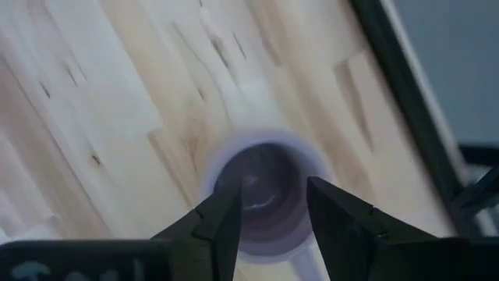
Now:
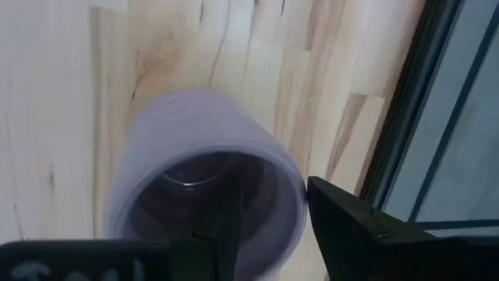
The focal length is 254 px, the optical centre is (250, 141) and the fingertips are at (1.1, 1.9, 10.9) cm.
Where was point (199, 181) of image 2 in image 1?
[261, 202]
